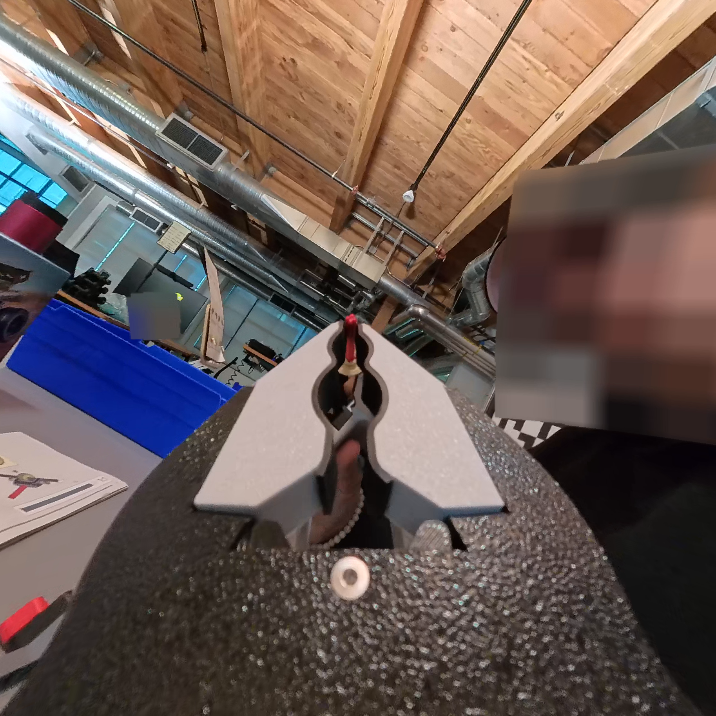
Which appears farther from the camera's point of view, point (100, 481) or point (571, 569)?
point (100, 481)

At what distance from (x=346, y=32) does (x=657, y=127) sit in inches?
88.85

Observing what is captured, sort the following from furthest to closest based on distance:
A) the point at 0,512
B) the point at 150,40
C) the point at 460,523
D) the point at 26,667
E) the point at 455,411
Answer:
the point at 150,40
the point at 0,512
the point at 26,667
the point at 455,411
the point at 460,523

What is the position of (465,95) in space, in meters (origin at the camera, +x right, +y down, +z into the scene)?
(0.815, -1.996, 2.459)

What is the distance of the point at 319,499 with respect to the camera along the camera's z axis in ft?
0.23

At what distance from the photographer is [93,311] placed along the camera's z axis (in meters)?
2.66

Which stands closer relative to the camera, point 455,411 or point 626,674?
point 626,674

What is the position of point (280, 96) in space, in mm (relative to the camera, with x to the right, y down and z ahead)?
(-794, -2633, 3216)

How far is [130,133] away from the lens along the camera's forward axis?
11.656ft

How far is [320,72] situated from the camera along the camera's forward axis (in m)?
2.80

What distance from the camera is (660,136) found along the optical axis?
1.46m

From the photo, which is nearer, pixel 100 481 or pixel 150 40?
pixel 100 481

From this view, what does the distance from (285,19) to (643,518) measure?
3.73 meters

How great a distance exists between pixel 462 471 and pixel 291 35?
12.335 ft

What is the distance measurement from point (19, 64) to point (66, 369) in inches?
217.55

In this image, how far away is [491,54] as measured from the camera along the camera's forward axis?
2038 millimetres

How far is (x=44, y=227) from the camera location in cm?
47.5

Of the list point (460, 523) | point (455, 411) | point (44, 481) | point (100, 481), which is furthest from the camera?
point (100, 481)

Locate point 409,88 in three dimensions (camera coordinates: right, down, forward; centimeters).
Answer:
(41.0, -217.2, 259.7)

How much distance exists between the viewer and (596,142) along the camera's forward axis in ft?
7.41

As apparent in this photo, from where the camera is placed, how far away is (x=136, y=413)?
1.288 ft

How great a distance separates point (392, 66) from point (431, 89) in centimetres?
44.8

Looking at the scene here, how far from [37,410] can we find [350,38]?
10.832 ft
